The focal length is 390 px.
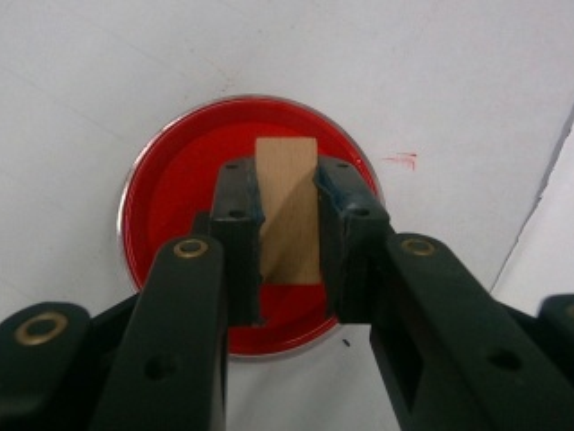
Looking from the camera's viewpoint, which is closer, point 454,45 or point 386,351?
point 386,351

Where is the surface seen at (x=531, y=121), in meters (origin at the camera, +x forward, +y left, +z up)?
(0.140, -0.085, 0.033)

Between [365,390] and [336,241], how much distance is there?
64 millimetres

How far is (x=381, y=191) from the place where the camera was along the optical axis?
128mm

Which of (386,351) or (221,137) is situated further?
(221,137)

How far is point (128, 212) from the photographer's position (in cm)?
11.0

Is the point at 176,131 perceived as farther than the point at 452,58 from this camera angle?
No

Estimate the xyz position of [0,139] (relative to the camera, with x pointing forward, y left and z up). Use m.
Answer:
(0.126, 0.097, 0.026)

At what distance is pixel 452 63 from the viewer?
0.462 ft

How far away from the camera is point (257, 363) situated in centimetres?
12.2

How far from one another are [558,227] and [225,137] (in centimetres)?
11.4

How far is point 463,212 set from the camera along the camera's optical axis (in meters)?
0.133

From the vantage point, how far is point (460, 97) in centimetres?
13.9

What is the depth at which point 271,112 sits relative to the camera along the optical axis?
119 millimetres

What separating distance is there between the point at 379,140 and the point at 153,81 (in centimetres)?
8.0

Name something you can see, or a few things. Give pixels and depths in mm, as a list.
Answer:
- red paint dish [171, 193]: 115 mm

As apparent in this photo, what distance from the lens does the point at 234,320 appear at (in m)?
0.084

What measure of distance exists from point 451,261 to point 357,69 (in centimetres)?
8.8
